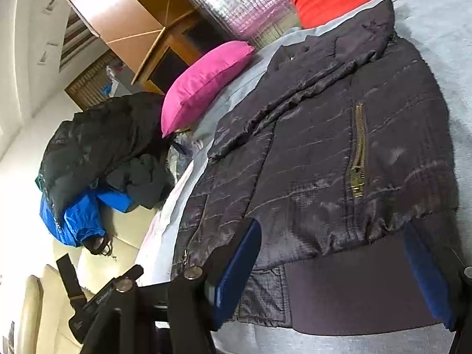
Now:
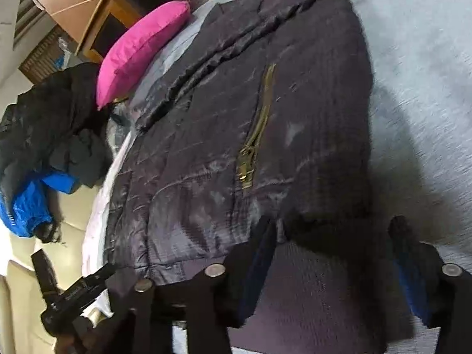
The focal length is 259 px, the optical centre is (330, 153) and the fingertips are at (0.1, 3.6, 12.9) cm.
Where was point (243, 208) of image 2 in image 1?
[357, 212]
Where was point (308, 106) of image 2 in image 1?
[406, 136]
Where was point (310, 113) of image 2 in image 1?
[408, 140]
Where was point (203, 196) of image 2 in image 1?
[313, 207]
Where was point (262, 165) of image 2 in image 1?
[373, 179]
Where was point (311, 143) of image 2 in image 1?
[417, 160]
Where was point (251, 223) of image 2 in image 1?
[367, 222]
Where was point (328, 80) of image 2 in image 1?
[418, 117]
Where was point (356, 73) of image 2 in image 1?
[438, 111]
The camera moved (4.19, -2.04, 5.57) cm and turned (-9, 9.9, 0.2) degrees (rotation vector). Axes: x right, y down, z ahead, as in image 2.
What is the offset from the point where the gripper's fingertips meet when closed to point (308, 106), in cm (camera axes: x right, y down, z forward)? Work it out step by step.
Same point in image 1: (406, 136)
Lens distortion: small
With the camera's turn undone = (406, 136) rotated by (9, -9.9, -0.2) degrees = (360, 95)
Disparity in x = 360 − 308 = 52 px
Pixels from centre = 360 − 330 = 30 px
Depth = (focal length × move right − pixels from centre × move ahead) / disparity = (259 × 4.19 − 30 × 5.57) / 52 = (1085.21 − 167.1) / 52 = 918.11 / 52 = 17.7 cm
Right of the camera = (x − centre x) × depth / focal length = (308 − 330) × 17.7 / 259 = -1.5 cm
Down from the camera = (y − centre y) × depth / focal length = (106 − 153) × 17.7 / 259 = -3.2 cm
From the fingertips = (right, down, depth) − fingertips = (-1.5, -3.2, 17.7) − (0.1, 3.6, 12.9) = (-1.6, -6.8, 4.8) cm
If I closed now, would that point be between the fingertips? no
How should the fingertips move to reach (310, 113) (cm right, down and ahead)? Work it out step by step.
Same point in image 1: (408, 140)
Lens distortion: too large to triangulate
Depth by eye ≈ 16.4 cm
Right of the camera = (x − centre x) × depth / focal length = (310 − 330) × 16.4 / 259 = -1.3 cm
Down from the camera = (y − centre y) × depth / focal length = (113 − 153) × 16.4 / 259 = -2.5 cm
From the fingertips = (right, down, depth) − fingertips = (-1.3, -2.5, 16.4) − (0.1, 3.6, 12.9) = (-1.4, -6.1, 3.5) cm
If I closed now, would that point be between the fingertips? no
